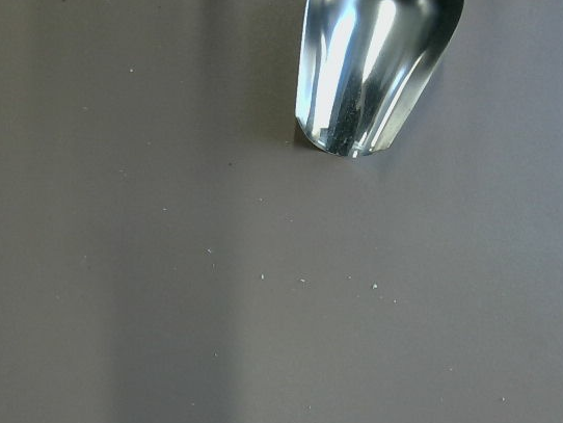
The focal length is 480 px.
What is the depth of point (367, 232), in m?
0.344
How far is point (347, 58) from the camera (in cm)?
31.9
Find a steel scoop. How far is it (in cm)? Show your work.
Position in the image: (373, 46)
Endpoints: (300, 64), (430, 75)
Size in pixels = sqrt((430 - 300)^2 + (75 - 64)^2) = 130 px
Real size ≈ 8.5 cm
Depth = focal length * real size / size in pixels = 480 * 8.5 / 130 = 31.4 cm
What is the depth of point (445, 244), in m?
0.342
